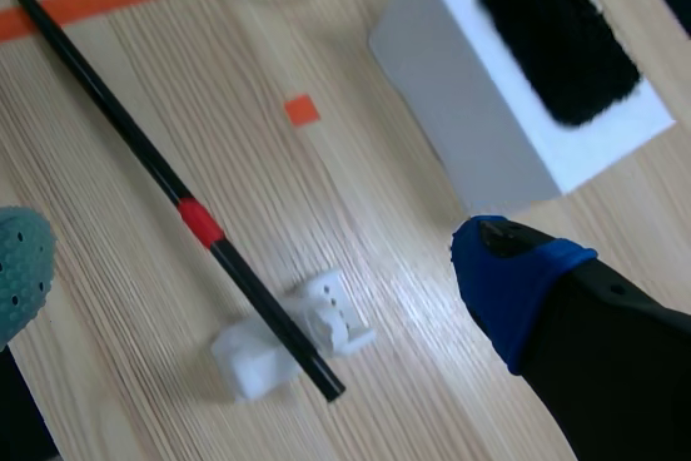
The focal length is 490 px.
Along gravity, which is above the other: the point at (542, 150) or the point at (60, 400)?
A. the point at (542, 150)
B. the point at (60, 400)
A

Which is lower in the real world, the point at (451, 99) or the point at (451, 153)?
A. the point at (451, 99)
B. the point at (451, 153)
B

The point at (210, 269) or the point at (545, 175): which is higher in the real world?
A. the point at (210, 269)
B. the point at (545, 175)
B

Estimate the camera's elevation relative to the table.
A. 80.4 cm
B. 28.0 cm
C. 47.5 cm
B

